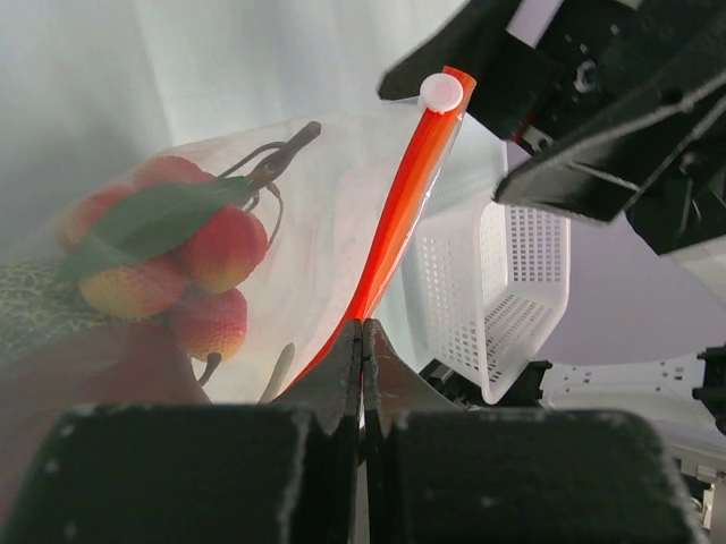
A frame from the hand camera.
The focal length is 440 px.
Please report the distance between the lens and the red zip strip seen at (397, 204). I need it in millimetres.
About 149 mm

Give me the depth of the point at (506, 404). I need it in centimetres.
About 63.4 cm

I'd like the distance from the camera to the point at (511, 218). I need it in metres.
About 0.763 m

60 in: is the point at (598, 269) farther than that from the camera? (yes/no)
No

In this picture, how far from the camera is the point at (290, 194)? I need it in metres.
About 0.404 m

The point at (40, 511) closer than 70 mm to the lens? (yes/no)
Yes

